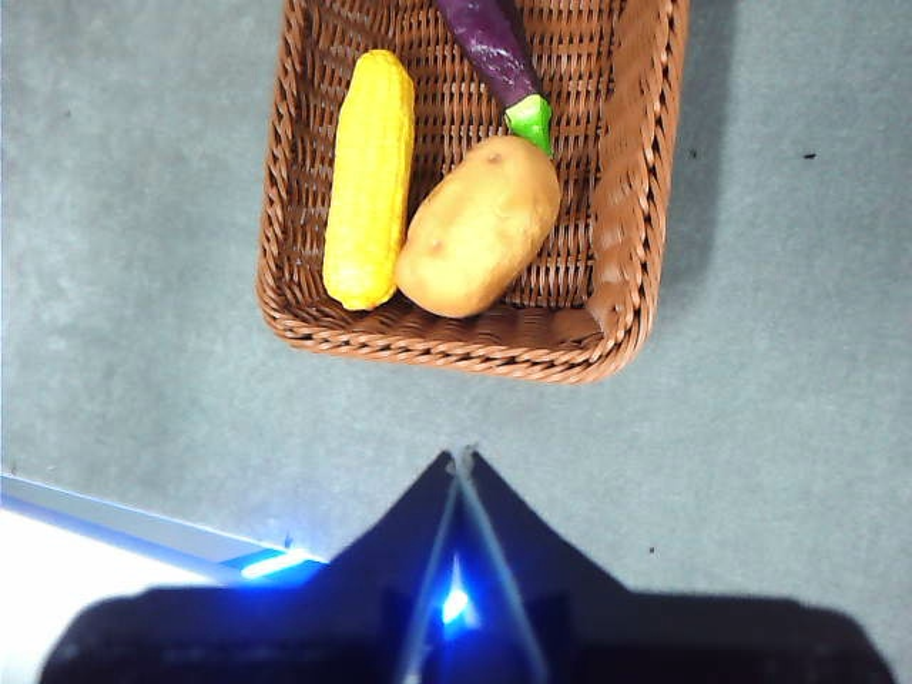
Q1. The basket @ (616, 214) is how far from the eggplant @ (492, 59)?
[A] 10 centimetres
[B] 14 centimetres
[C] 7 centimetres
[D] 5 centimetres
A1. A

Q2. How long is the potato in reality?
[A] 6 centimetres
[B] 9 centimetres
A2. B

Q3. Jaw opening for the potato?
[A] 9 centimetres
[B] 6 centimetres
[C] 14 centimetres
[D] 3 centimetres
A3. B

